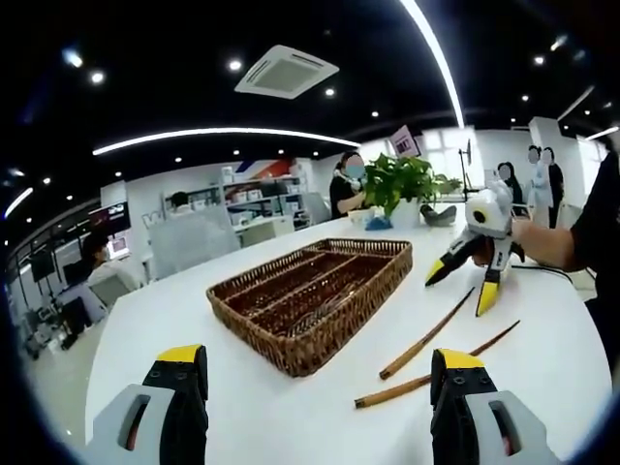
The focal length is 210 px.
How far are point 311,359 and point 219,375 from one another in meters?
0.113

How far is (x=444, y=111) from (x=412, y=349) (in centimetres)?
479.3

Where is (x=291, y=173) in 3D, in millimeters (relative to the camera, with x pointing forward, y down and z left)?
(5361, -2077, 820)

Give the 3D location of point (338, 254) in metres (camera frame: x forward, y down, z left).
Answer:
(0.416, 0.011, -0.036)

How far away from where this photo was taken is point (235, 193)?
405.8 cm

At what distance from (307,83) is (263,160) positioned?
3.404m

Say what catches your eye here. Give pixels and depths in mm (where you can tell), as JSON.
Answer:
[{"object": "brown wicker tray", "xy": [310, 292], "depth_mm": 296}, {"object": "potted green plant", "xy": [402, 184], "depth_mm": 687}, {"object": "dark cable", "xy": [534, 267]}, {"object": "white table", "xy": [223, 387], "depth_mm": 162}]

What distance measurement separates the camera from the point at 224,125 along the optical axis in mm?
2930

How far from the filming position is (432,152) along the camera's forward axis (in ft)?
12.610

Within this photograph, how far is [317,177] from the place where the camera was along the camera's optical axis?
18.393ft

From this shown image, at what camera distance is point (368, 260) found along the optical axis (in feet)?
1.206

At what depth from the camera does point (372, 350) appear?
0.651 feet

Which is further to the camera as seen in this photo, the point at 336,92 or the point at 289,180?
the point at 289,180

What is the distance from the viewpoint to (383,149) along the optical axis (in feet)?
15.458

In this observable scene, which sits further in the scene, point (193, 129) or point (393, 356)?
point (193, 129)

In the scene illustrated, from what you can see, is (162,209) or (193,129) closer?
(193,129)

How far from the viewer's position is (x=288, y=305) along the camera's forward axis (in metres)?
0.265

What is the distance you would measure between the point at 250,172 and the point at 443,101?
487.4 cm
